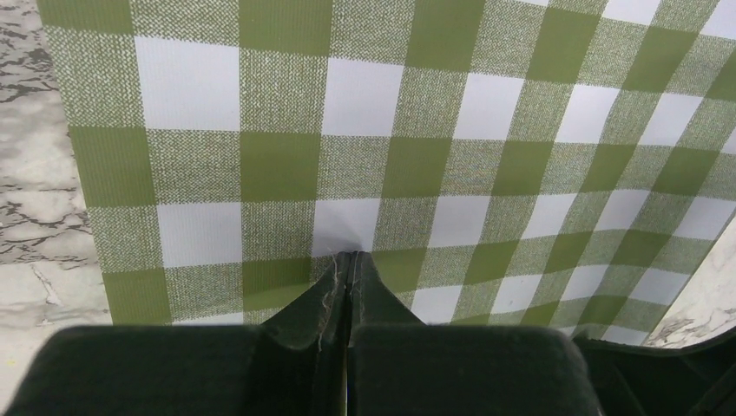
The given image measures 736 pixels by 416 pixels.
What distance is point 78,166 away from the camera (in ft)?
0.335

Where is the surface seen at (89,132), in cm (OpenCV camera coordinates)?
(-7.5, -2.2, 9.9)

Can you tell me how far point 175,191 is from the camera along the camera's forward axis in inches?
4.52

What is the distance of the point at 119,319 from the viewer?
12.9 centimetres

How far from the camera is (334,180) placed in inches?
5.17

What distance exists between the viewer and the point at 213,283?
0.135 metres

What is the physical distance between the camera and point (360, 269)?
0.397 feet

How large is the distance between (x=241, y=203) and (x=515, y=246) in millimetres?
127

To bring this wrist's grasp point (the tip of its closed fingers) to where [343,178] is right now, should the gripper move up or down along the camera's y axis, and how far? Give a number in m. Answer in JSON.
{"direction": "up", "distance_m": 0.031}

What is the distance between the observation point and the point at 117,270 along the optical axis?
121 millimetres

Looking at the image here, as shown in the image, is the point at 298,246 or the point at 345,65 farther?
the point at 298,246

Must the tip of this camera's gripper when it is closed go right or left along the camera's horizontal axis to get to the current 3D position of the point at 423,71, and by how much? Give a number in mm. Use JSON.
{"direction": "right", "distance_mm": 24}

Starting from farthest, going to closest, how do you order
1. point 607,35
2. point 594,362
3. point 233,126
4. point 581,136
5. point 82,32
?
point 594,362
point 581,136
point 607,35
point 233,126
point 82,32

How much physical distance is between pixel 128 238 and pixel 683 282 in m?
0.284

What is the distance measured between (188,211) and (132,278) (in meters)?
0.031

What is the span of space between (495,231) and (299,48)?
114 millimetres

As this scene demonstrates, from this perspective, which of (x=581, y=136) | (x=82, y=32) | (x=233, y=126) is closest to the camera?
(x=82, y=32)

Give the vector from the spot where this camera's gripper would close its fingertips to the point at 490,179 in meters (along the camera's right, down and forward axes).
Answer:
(0.056, -0.032, 0.005)

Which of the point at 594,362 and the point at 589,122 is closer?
the point at 589,122

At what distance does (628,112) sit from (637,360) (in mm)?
133

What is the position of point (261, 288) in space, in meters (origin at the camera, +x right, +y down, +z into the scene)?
(-0.042, 0.029, 0.143)

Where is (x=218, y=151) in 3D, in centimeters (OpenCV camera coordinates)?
(-4.6, -1.9, 11.3)

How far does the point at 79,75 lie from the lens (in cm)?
9.3

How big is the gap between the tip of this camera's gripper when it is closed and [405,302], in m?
0.040

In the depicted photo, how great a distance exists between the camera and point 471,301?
0.620 ft

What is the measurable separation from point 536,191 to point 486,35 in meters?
0.074
